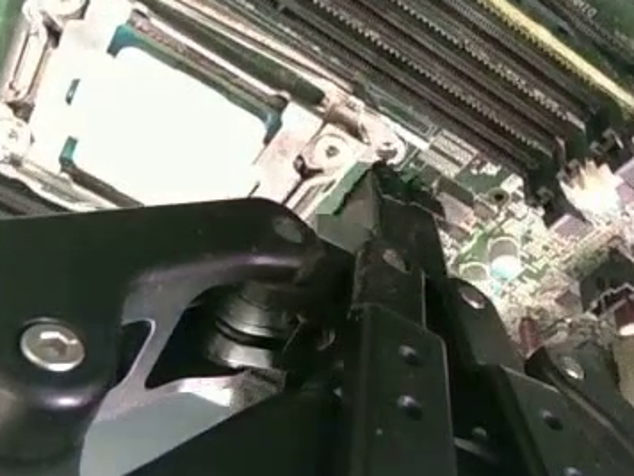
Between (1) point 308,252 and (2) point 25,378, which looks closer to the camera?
(2) point 25,378

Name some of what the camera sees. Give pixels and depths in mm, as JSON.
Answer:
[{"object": "cover", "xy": [68, 18], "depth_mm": 160}]

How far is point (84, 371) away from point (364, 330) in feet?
0.118

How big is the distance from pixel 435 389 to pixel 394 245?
4.7 cm

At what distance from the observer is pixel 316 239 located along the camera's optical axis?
0.115 metres

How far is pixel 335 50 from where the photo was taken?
15.9cm

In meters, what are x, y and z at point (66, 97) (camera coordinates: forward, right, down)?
(0.172, -0.060, -0.034)

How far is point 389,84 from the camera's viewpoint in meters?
0.162

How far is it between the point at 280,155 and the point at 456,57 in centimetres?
4.8

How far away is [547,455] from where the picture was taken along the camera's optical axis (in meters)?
0.081

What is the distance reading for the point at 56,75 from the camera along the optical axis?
16.8 cm

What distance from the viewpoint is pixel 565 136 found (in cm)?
16.1

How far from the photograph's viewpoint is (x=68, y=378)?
2.67 inches

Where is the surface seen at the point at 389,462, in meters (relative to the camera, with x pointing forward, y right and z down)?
(0.071, 0.007, 0.023)

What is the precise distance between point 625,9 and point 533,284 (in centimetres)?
8.3

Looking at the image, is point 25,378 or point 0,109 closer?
point 25,378

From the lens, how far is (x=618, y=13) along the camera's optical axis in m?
0.145

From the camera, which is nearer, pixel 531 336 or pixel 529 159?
pixel 529 159
